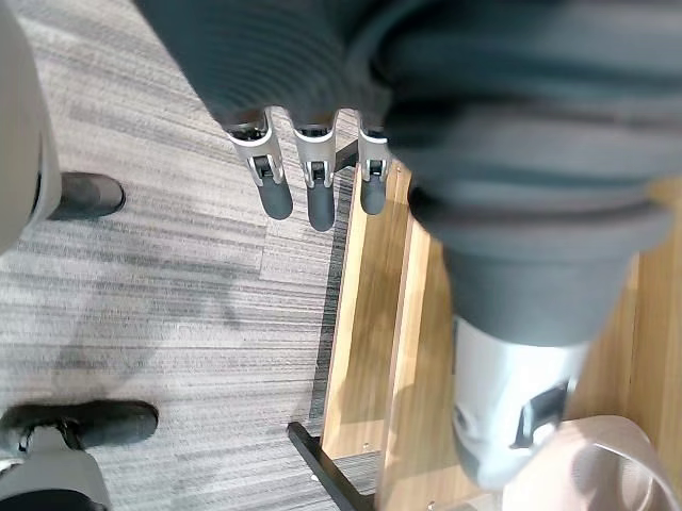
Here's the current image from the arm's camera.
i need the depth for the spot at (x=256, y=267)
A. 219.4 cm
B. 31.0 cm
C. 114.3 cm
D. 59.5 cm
D. 59.5 cm
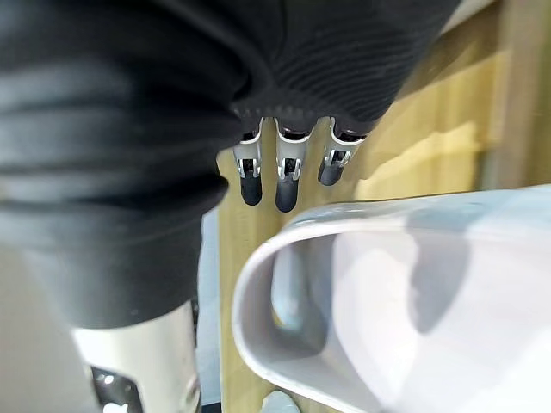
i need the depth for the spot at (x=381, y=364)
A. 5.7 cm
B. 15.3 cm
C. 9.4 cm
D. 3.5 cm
B. 15.3 cm
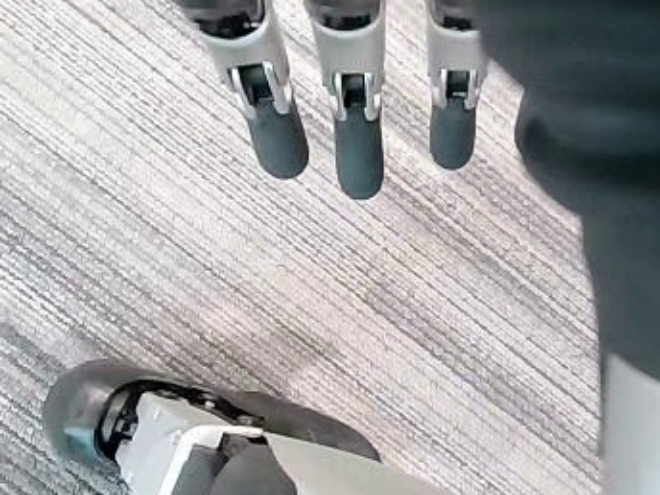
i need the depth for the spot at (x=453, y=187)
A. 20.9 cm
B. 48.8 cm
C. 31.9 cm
B. 48.8 cm
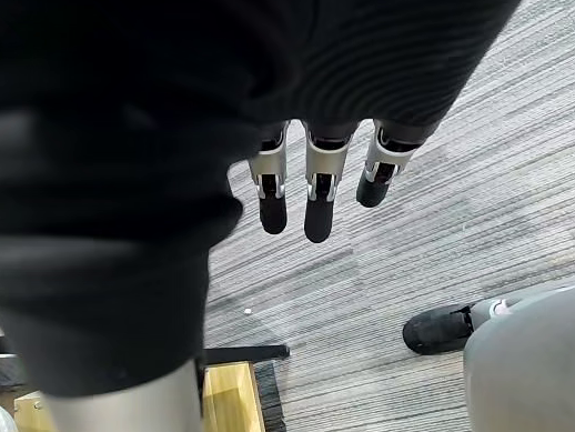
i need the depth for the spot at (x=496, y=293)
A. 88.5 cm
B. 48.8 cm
B. 48.8 cm
